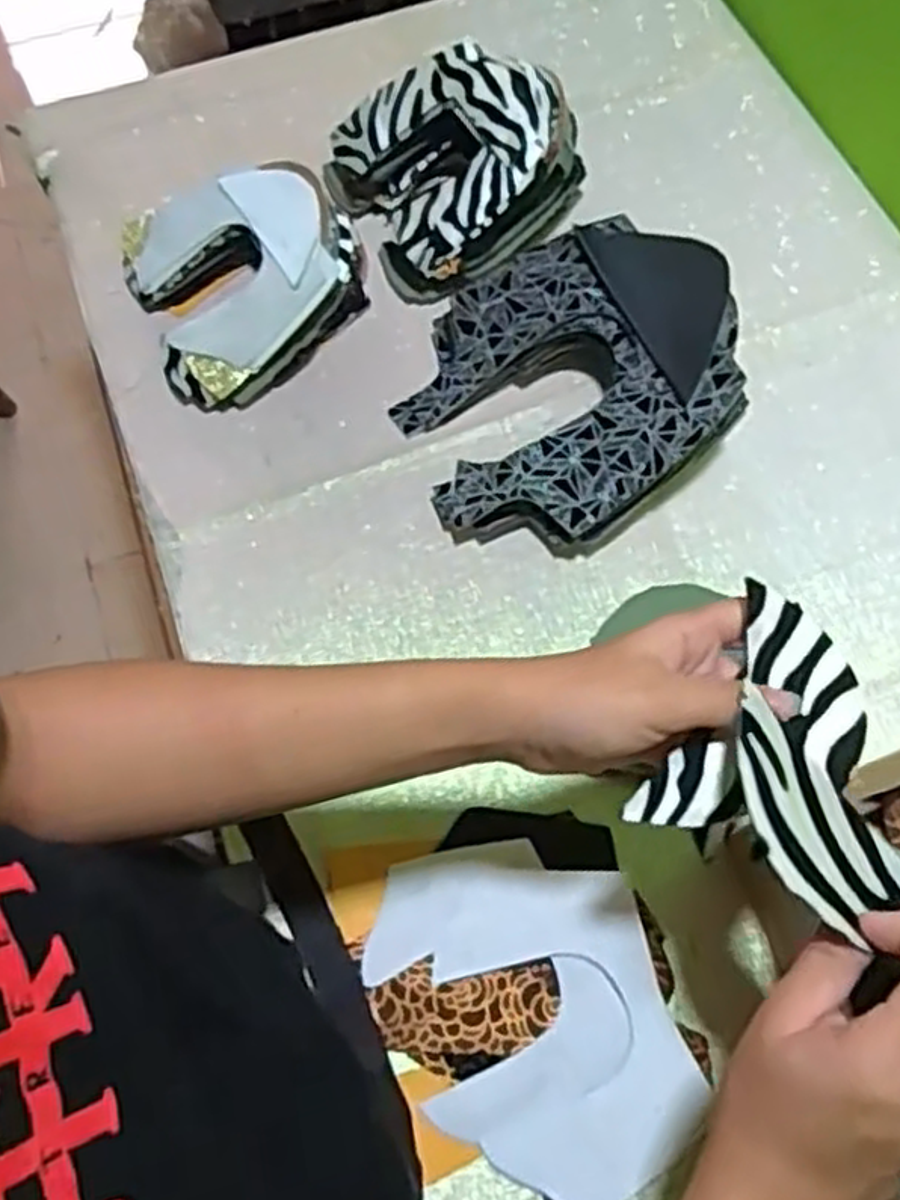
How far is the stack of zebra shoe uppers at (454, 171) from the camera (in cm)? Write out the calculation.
Edge pixels: (346, 214), (556, 78)
Physical size ≈ 18.8 cm
Size in pixels = sqrt((556 - 346)^2 + (214 - 78)^2) = 250 px
Focal length ≈ 980 px
Depth = focal length * physical size / size in pixels = 980 * 18.8 / 250 = 73.7 cm
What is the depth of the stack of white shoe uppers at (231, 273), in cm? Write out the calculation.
Edge pixels: (141, 308), (347, 221)
Physical size ≈ 16.3 cm
Size in pixels = sqrt((347 - 141)^2 + (308 - 221)^2) = 224 px
Depth = focal length * physical size / size in pixels = 980 * 16.3 / 224 = 71.3 cm
